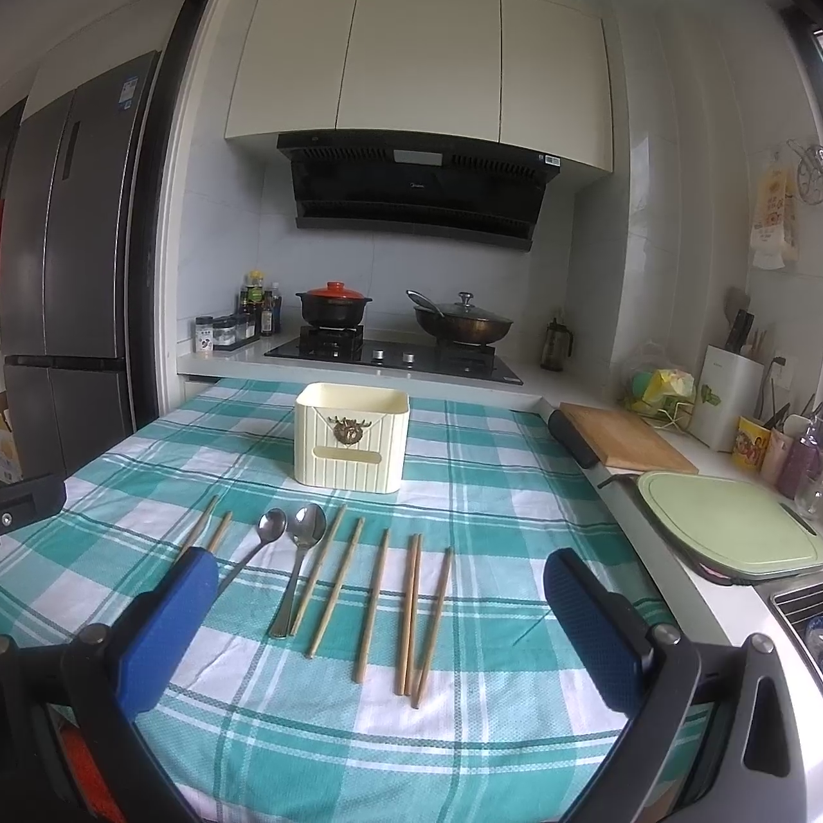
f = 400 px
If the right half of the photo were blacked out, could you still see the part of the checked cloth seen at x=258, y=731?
yes
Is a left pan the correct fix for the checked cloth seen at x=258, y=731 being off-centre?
yes
